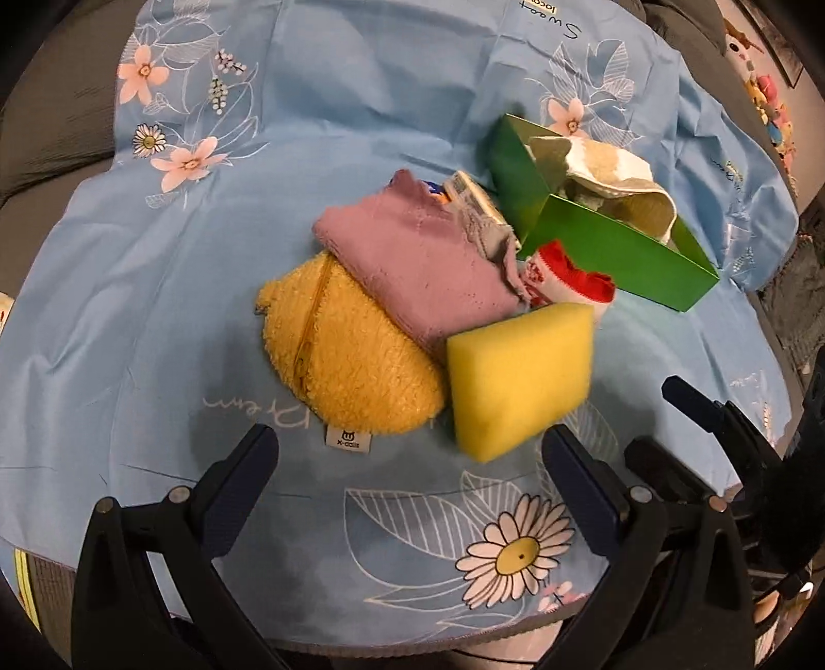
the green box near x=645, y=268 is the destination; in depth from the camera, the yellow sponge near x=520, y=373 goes farther
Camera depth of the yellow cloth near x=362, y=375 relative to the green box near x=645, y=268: closer.
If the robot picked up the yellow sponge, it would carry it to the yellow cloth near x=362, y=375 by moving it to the left in the frame.
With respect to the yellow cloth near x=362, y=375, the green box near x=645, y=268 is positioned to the right in the frame.
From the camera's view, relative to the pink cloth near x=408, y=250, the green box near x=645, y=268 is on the right.
